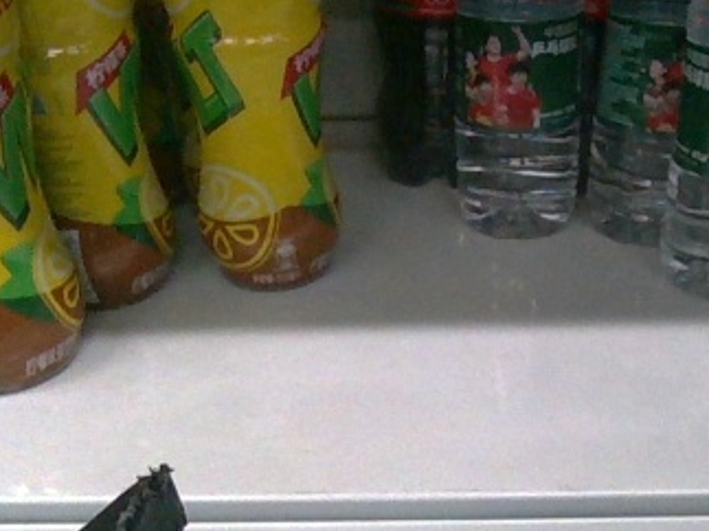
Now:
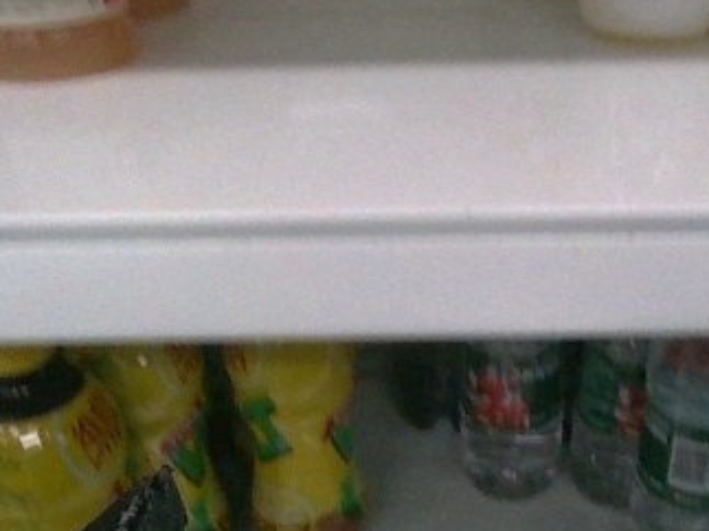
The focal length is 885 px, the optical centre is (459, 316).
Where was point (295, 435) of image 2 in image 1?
[247, 83]
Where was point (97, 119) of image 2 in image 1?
out of view
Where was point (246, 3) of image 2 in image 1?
out of view
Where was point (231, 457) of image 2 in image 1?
[178, 175]
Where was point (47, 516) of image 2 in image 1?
out of view
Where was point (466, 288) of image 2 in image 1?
out of view
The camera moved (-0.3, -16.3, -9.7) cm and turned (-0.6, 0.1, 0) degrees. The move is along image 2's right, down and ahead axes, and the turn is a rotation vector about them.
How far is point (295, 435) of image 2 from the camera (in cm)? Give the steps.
Match in image 1: (247, 83)
Lens distortion: small
With the camera's turn undone = (247, 83) rotated by (0.6, -0.1, 0) degrees = (245, 73)
Shift in y = 73 − 435 = -362 px
Pixels from centre = 73 − 316 = -243 px
Depth = (focal length × move down − pixels from centre × move ahead) ÷ shift = (885 × (-16.3) − (-243) × (-9.7)) ÷ (-362) = (-14425.5 − 2357.1) ÷ (-362) = -16782.6 ÷ (-362) = 46.4 cm
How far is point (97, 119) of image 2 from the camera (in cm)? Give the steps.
Match in image 1: out of view, so can't triangulate
Estimated depth ≈ 31.5 cm
